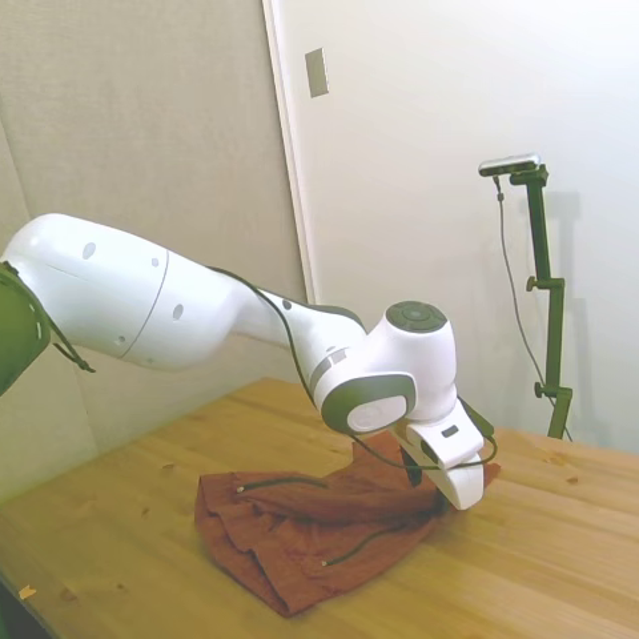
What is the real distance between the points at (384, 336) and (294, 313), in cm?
11.9
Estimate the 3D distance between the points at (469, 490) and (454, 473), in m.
0.034
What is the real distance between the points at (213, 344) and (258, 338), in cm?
14.8
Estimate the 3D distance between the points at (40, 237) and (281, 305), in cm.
27.3
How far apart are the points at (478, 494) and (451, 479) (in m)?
0.051
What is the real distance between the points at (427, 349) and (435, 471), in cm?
19.7
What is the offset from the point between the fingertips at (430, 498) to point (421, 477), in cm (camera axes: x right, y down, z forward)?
-1.1, -2.5, 2.2
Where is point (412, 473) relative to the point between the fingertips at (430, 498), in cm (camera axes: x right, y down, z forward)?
-2.7, -3.7, 0.5
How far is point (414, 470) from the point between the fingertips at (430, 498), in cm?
4.7
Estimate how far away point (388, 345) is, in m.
0.569
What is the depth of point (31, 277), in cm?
38.8
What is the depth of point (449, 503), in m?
0.725
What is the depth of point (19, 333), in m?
0.355
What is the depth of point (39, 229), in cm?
39.9
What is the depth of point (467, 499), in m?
0.639
